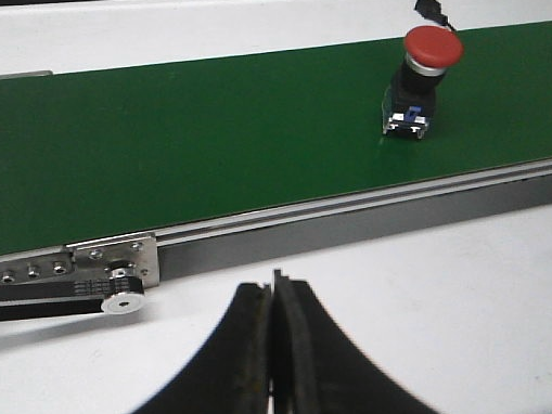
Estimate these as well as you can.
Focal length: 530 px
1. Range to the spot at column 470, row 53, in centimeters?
Along the camera's viewing axis, the spot at column 470, row 53 is 46.1 centimeters out.
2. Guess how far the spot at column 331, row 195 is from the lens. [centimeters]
Along the camera's viewing axis, the spot at column 331, row 195 is 36.3 centimeters out.
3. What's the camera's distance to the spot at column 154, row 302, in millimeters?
Looking through the camera, the spot at column 154, row 302 is about 378 millimeters away.
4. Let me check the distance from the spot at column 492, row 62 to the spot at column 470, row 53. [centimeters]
The Euclidean distance from the spot at column 492, row 62 to the spot at column 470, row 53 measures 2.0 centimeters.
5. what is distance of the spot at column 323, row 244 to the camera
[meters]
The spot at column 323, row 244 is at a depth of 0.419 meters.
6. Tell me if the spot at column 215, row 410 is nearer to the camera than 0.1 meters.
yes
